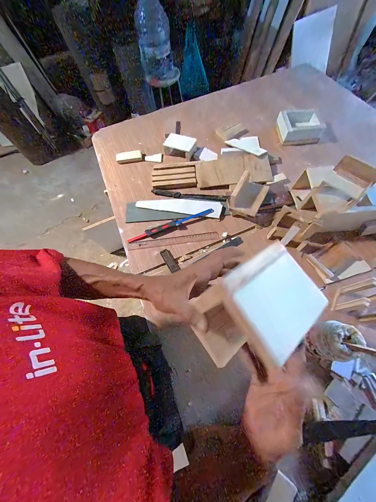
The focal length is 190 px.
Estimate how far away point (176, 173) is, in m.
0.72
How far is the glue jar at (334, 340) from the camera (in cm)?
42.3
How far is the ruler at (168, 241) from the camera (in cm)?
63.1
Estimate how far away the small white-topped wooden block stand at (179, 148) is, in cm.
77.1
